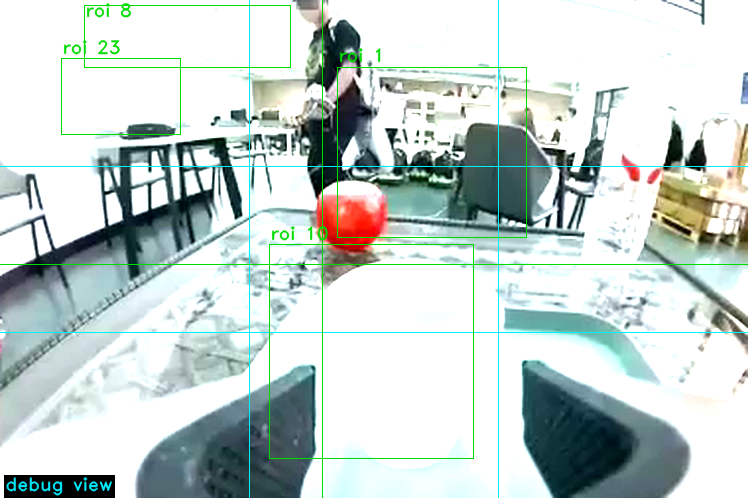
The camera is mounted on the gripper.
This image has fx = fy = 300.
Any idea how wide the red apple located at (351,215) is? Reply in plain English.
The red apple located at (351,215) has a width of 2.9 in.
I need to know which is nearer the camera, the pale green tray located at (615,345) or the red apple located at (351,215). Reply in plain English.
Between the pale green tray located at (615,345) and the red apple located at (351,215), the one that comes first in depth is the pale green tray.
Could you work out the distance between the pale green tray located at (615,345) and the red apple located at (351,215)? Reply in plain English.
The distance of the pale green tray located at (615,345) from the red apple located at (351,215) is about 10.4 in.
